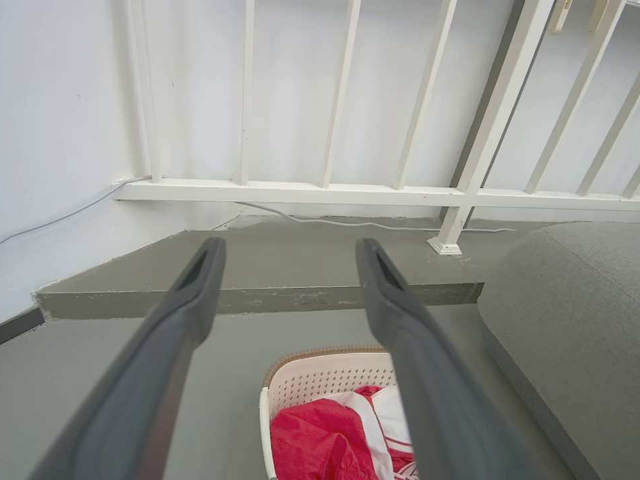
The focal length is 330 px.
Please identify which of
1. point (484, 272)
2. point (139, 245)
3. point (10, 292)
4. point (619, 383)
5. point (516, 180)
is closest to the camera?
point (619, 383)

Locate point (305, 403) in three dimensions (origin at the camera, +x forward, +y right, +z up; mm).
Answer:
(516, -23, -256)

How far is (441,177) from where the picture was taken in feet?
3.746

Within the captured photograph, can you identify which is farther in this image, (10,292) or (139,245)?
(139,245)

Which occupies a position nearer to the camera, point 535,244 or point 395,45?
point 535,244

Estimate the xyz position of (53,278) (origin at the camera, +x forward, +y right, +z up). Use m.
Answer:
(0.599, -0.545, -0.080)

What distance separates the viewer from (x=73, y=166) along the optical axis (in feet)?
1.776

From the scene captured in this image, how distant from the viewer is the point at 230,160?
909 millimetres

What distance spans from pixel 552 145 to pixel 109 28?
1037 mm

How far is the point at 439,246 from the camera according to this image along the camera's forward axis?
0.971 meters

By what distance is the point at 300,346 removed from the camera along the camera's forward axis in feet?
2.273

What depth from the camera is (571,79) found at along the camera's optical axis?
3.153ft

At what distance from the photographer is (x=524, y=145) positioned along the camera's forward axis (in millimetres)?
1059

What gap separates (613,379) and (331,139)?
23.60 inches

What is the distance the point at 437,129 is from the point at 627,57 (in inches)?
19.14

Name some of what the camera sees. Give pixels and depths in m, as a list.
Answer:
- basket (321, 373): 0.535 m

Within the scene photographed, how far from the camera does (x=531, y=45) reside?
27.75 inches

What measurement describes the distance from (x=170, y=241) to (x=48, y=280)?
281 millimetres
